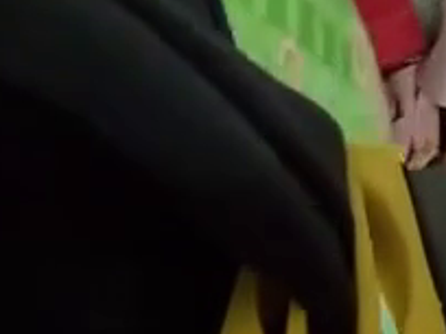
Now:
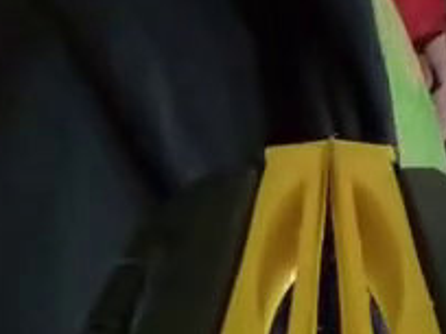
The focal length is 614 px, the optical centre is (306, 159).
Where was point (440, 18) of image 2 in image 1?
[412, 50]
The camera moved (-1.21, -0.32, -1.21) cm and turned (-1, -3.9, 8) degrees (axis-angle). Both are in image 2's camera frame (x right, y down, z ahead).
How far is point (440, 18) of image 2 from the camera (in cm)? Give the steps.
Match in image 1: (412, 50)
Lens distortion: small
Corrected for the turn = (412, 50) rotated by (1, 3.9, -8) degrees = (439, 21)
Disparity in y = 21 - 18 = 3 px, too small to triangulate
Depth ≈ 150.9 cm
